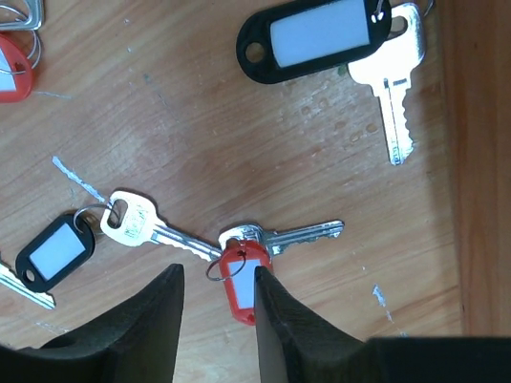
Q1. Lateral shift needed to align the end effector with the red-tagged key at pixel (244, 255)? Roughly is fine. Write numbers in words.
A1. Right one centimetre

Q2. Does the TCP fall short of the red-tagged key at pixel (244, 255) after 3 centimetres along its heading? Return a boolean.
A2. False

